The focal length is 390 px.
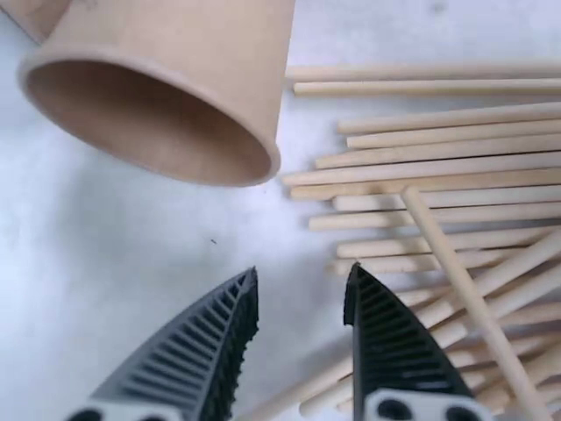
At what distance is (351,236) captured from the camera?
160 mm

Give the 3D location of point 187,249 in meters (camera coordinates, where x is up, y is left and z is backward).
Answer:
(-0.016, 0.039, -0.167)

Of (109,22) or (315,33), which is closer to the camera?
(109,22)

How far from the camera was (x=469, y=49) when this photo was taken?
16.5 cm

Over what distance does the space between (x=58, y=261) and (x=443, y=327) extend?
161 mm

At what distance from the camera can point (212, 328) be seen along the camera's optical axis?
0.101 meters

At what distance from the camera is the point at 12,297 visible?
0.569 ft

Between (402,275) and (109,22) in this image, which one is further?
(402,275)

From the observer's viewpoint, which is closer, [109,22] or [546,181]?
[109,22]

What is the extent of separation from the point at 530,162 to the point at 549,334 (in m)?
0.065

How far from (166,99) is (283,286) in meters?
0.088

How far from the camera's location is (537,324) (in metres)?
0.151

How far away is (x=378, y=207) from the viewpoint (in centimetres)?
15.7

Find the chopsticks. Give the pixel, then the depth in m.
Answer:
[421, 175], 0.158 m

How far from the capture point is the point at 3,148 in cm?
19.3

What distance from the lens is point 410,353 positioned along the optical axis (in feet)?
0.298

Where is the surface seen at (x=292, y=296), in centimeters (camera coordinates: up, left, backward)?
(-3.4, -0.5, -15.8)

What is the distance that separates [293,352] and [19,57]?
197 mm
